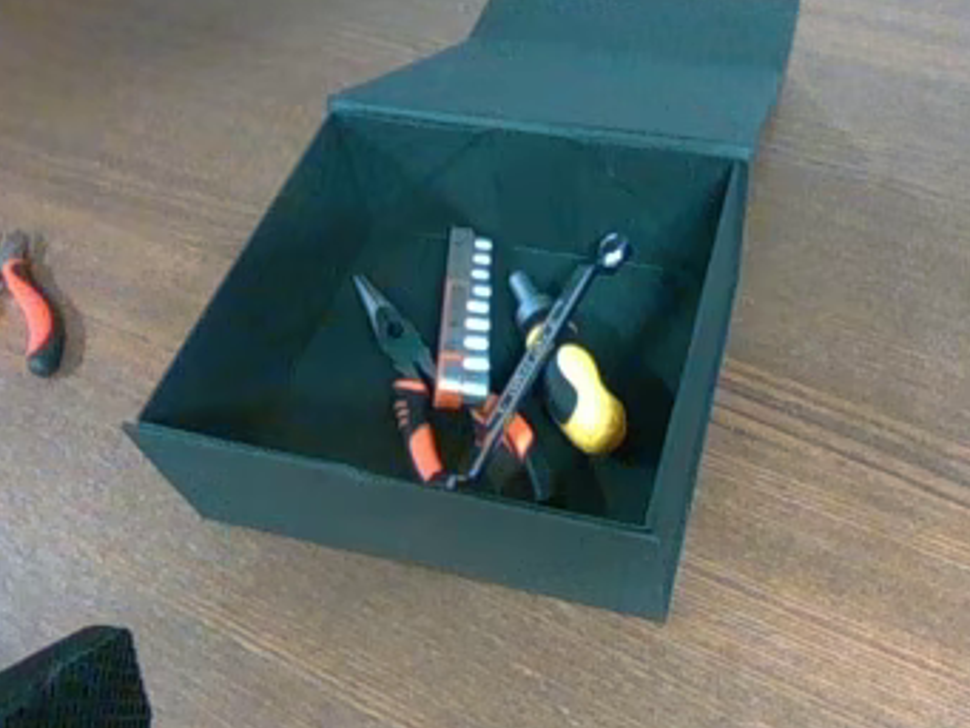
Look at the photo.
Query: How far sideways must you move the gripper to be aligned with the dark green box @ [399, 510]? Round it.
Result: 3 in left
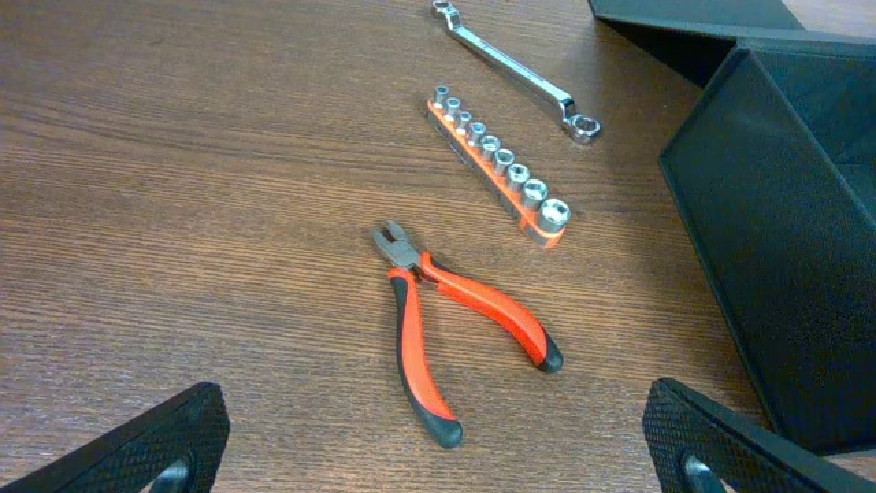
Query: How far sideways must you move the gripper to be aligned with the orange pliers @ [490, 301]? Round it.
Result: 1 in right
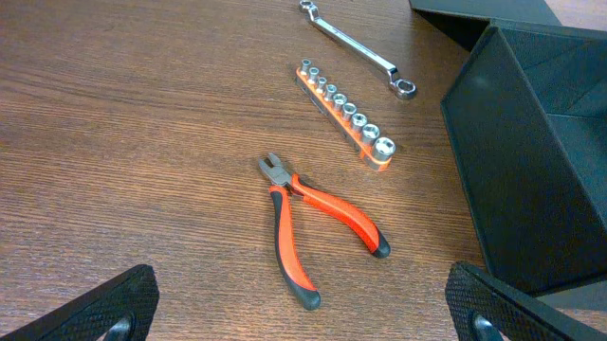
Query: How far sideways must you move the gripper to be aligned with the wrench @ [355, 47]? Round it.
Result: 2 in right
